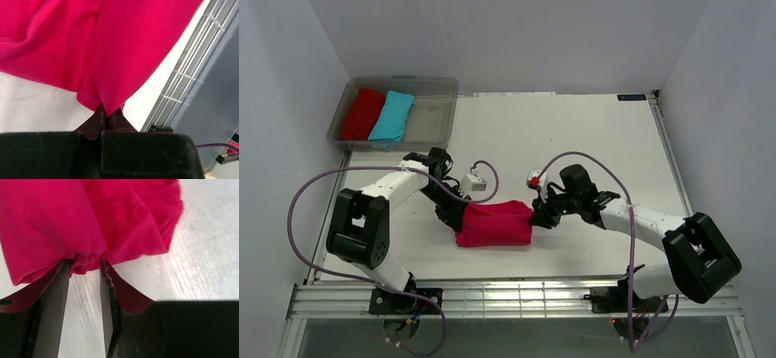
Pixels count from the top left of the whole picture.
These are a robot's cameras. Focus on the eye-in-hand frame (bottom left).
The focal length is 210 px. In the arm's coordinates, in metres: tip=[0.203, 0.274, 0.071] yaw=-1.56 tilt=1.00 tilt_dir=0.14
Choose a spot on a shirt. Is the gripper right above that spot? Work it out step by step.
Shirt: at (44, 200)
Going straight down, the gripper lands at: (88, 264)
Offset right in the image: about -0.030 m
Offset up in the image: about 0.047 m
Image right, in the arm's axes = (cos(yaw), sin(yaw)) = (cos(-1.56), sin(-1.56)) = (0.011, -1.000)
Image up, in the arm's axes = (-sin(yaw), cos(yaw)) = (1.000, 0.011)
Move = offset right * image right + offset up * image up = -0.030 * (0.011, -1.000) + 0.047 * (1.000, 0.011) = (0.047, 0.031) m
New position = tip + move = (0.203, 0.274) + (0.047, 0.031) = (0.250, 0.305) m
Length of the move = sqrt(0.047^2 + 0.031^2) = 0.056 m
Lined up (within 0.02 m)? 0.056 >= 0.02, so no
